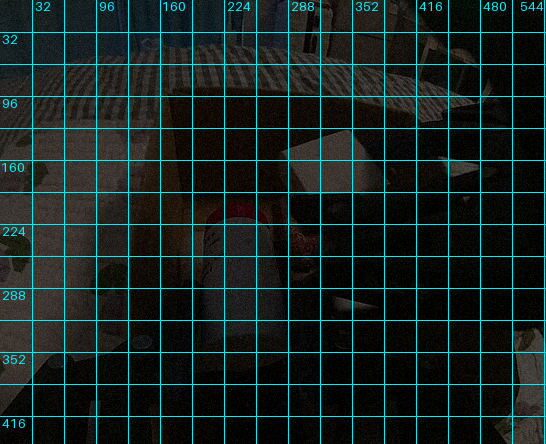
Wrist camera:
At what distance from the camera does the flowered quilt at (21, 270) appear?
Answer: The flowered quilt at (21, 270) sits about 162 mm away.
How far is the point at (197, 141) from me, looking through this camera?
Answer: It's roughly 196 mm from the lens.
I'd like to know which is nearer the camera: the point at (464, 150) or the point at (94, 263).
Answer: The point at (464, 150) sits closer.
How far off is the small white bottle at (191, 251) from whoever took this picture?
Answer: Estimated at 184 mm.
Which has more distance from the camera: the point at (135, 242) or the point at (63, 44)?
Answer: The point at (63, 44) is farther.
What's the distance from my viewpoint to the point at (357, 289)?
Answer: Estimated at 84 mm.
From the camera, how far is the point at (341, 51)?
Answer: 1486 mm from the camera.
